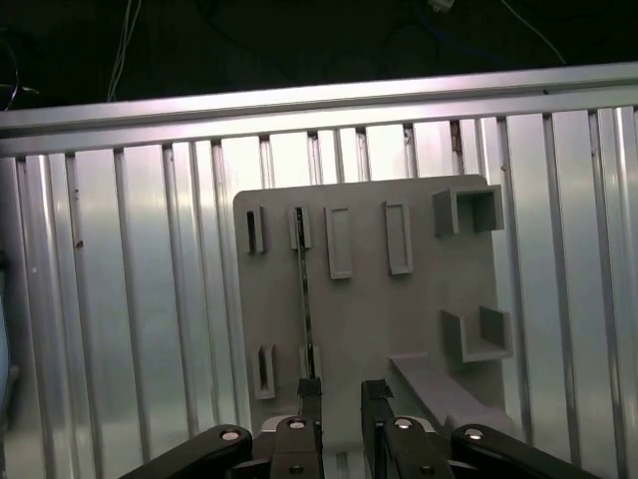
Can you tell how far the grey holder plate at (418, 318) is from the camera (centimeters)? Format: JSON
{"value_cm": 32.0}
Locate a ribbed metal bench with one point. Format: JSON
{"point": [139, 298]}
